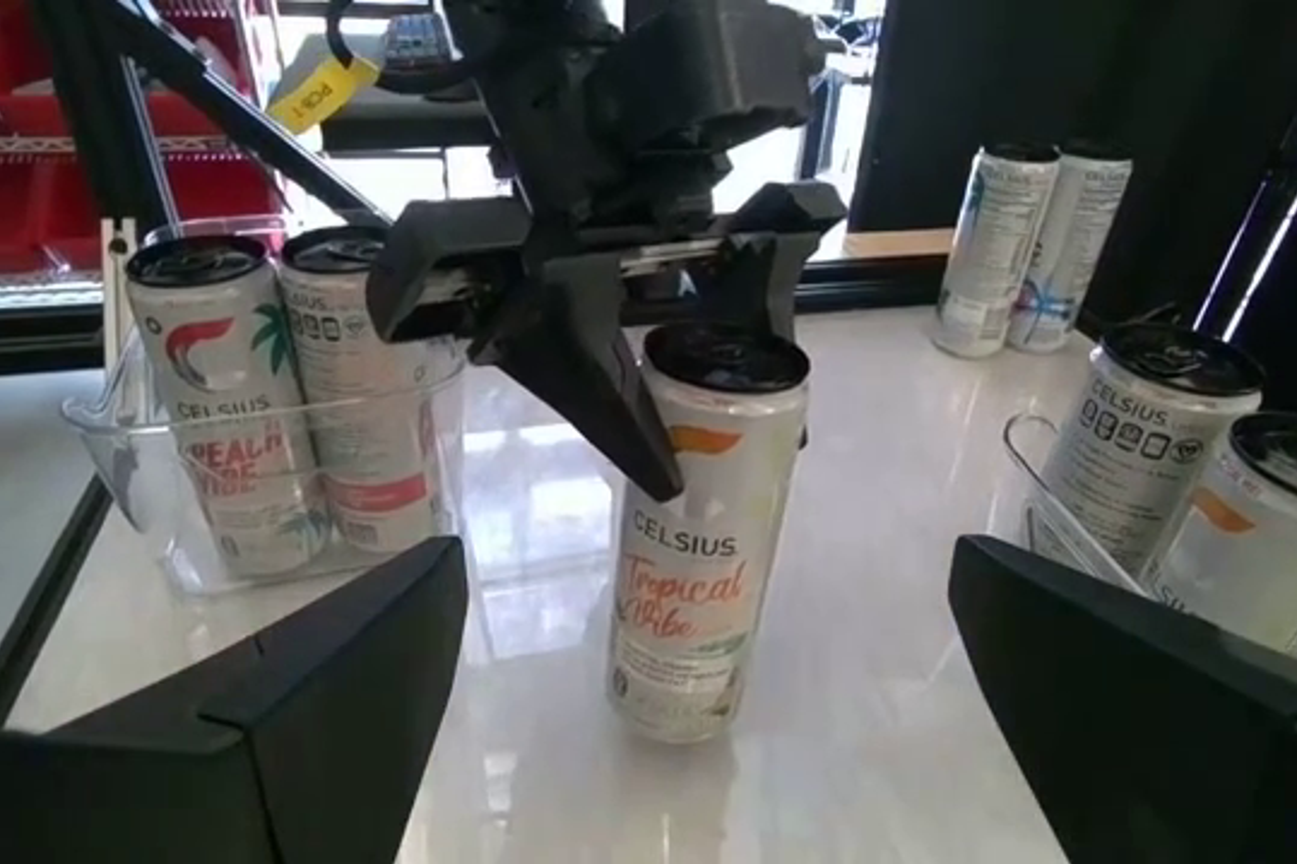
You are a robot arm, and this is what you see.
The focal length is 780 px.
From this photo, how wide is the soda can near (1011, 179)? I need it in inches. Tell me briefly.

About 2.1 inches.

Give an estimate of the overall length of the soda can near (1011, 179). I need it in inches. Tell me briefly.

6.3 inches end to end.

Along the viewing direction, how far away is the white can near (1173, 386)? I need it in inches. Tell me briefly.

The camera is 10.8 inches from the white can near (1173, 386).

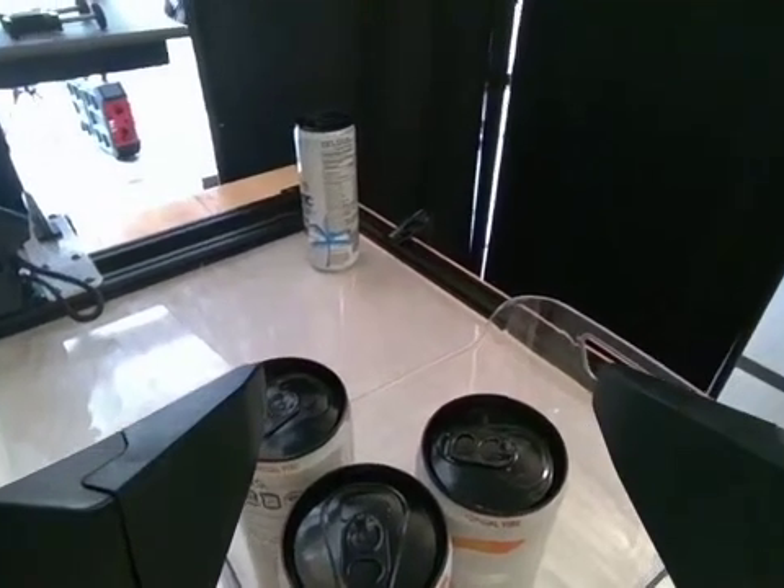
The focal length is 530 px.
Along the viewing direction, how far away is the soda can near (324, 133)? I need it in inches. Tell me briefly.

The camera is 19.2 inches from the soda can near (324, 133).

